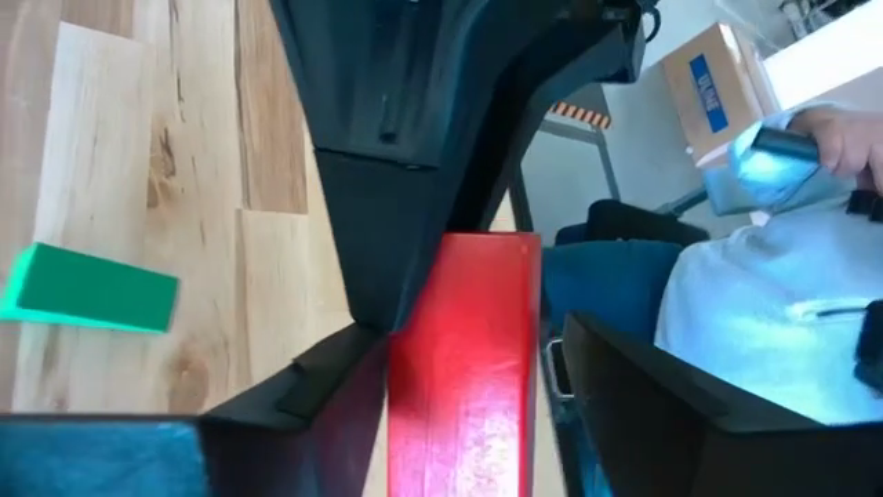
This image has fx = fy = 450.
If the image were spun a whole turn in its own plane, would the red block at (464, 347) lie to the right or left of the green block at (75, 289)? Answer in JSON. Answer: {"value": "right"}
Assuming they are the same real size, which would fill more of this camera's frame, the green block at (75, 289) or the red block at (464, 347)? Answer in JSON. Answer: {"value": "the red block"}
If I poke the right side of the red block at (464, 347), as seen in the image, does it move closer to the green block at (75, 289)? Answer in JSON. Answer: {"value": "yes"}
